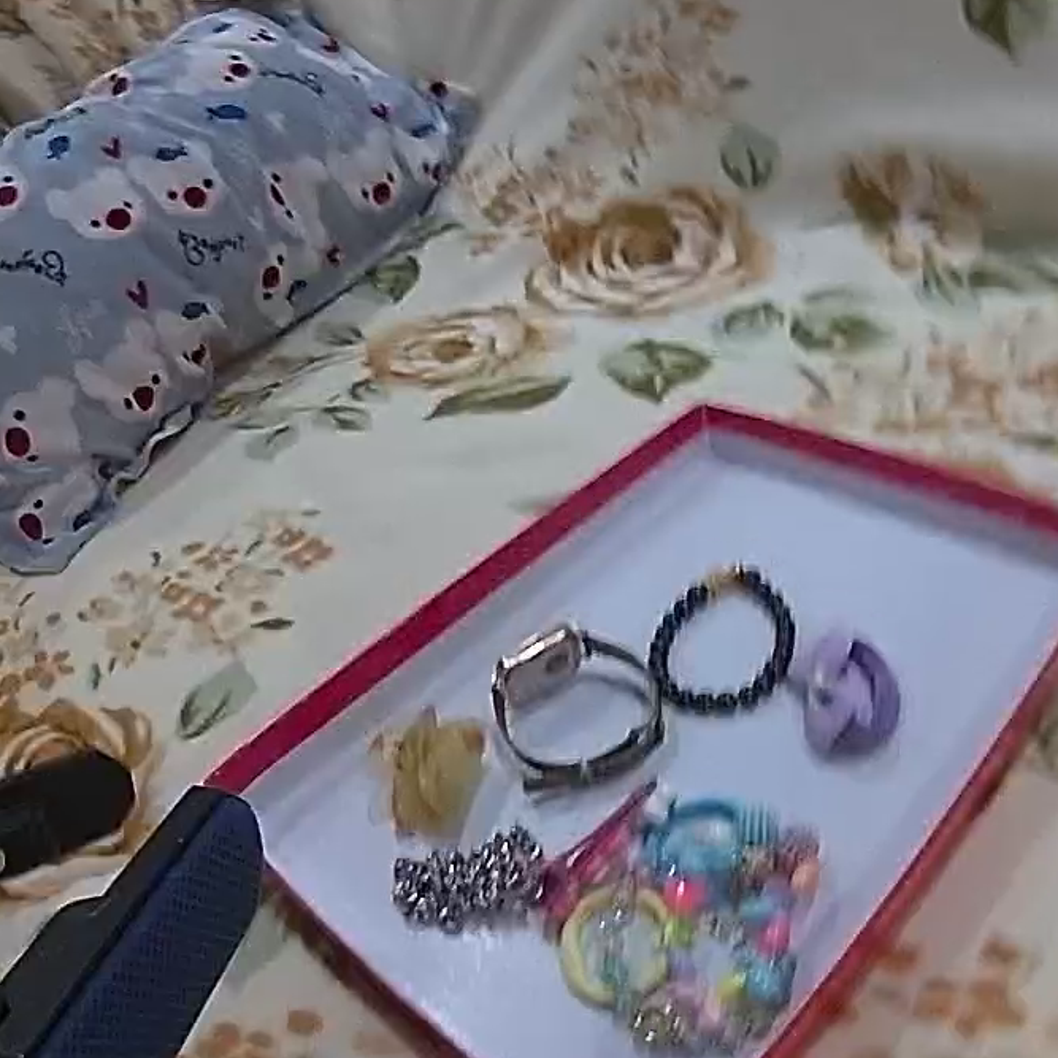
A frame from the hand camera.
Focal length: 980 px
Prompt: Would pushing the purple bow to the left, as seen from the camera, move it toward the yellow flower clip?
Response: yes

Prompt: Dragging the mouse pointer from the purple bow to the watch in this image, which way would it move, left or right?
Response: left

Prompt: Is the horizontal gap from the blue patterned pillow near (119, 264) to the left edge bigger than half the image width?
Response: no

